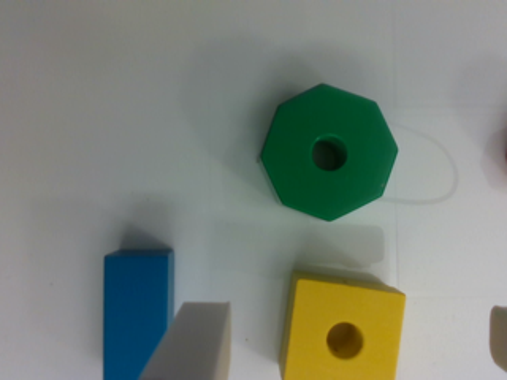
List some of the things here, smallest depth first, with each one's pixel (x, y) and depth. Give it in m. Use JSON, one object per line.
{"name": "blue rectangular block", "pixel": [138, 284], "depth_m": 0.223}
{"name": "yellow cube block", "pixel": [335, 328], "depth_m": 0.247}
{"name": "green octagonal block", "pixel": [328, 152], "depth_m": 0.251}

